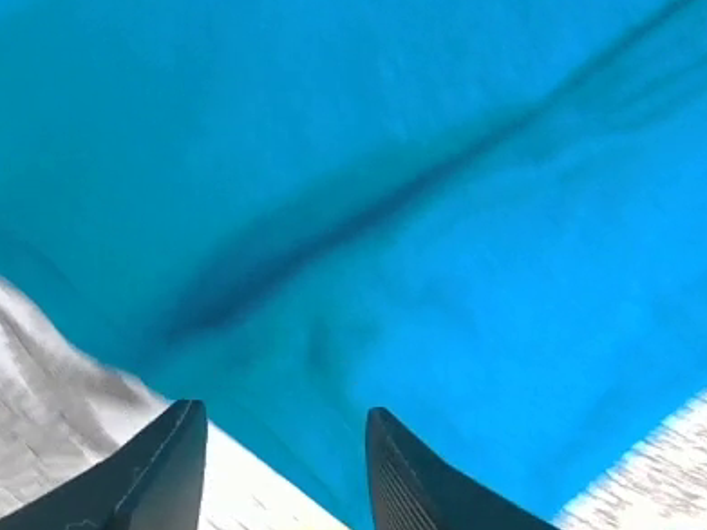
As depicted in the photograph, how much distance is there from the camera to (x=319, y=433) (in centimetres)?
20.0

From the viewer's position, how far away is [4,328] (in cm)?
17.1

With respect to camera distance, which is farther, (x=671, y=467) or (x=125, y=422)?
(x=671, y=467)

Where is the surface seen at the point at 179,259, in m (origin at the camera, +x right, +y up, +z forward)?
(-0.043, 0.001, 0.173)

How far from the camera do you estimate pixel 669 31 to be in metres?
0.18

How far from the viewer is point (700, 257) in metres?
0.20

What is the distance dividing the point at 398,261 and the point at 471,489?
94mm

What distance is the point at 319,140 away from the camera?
17.0 cm

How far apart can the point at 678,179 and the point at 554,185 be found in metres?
0.03

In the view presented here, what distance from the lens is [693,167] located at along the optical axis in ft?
0.63

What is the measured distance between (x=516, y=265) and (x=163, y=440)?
0.11 meters

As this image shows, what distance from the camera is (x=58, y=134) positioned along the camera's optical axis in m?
0.16

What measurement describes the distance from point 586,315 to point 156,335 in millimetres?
117

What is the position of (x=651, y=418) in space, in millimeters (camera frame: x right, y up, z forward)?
(91, -47, 222)

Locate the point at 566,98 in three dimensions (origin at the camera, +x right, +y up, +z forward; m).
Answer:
(0.050, 0.039, 0.179)

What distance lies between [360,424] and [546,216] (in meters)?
0.07

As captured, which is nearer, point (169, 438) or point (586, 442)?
point (169, 438)

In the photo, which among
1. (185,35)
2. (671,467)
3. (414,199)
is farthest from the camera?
(671,467)

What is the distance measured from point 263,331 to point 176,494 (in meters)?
0.08

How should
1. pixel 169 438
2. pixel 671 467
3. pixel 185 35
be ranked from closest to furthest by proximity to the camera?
pixel 169 438 < pixel 185 35 < pixel 671 467

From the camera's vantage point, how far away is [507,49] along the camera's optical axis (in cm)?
17.1

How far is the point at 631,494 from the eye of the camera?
0.23 metres

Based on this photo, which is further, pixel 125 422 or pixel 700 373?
pixel 700 373
